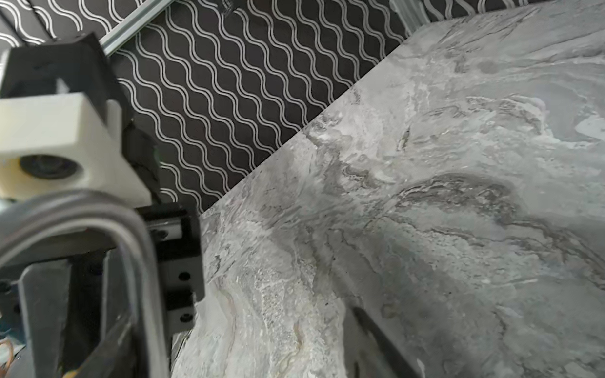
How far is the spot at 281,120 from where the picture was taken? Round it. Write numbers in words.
Seventy-eight centimetres.
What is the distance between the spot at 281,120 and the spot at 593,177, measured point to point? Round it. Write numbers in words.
Fifty-seven centimetres.
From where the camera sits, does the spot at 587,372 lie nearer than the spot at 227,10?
Yes.
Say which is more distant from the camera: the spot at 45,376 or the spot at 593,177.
The spot at 593,177.
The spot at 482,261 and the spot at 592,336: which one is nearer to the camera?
The spot at 592,336.
